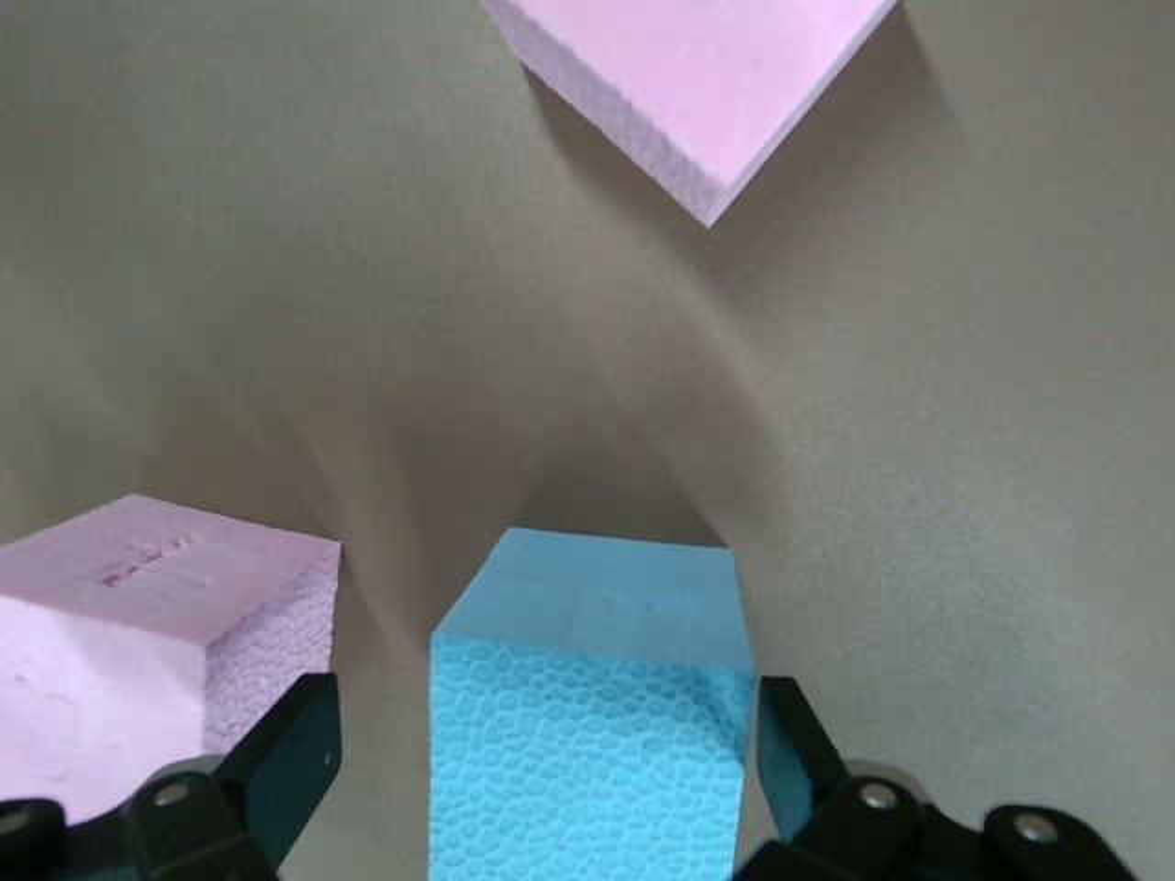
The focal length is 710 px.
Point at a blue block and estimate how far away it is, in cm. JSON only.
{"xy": [593, 670], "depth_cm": 12.7}
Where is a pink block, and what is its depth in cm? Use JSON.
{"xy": [160, 623], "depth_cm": 14.5}
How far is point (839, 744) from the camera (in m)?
0.19
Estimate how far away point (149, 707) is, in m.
0.14
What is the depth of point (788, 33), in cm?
10.2
